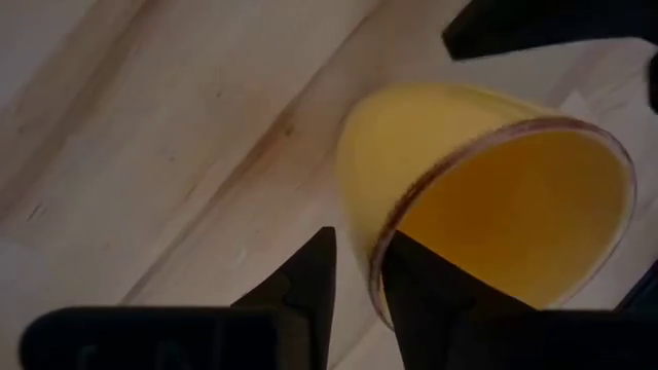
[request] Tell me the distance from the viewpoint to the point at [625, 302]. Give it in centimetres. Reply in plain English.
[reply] Along the camera's viewing axis, the point at [625, 302] is 30.5cm out.
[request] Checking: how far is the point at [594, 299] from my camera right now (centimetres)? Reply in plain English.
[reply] The point at [594, 299] has a depth from the camera of 29.1cm.
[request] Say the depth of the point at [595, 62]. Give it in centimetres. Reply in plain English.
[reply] In camera coordinates, the point at [595, 62] has a depth of 22.6cm.
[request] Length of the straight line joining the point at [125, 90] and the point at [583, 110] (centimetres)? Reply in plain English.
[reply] The point at [125, 90] and the point at [583, 110] are 28.6cm apart.
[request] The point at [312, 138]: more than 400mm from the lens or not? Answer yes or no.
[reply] No.
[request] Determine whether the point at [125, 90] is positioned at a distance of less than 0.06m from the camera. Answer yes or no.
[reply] No.
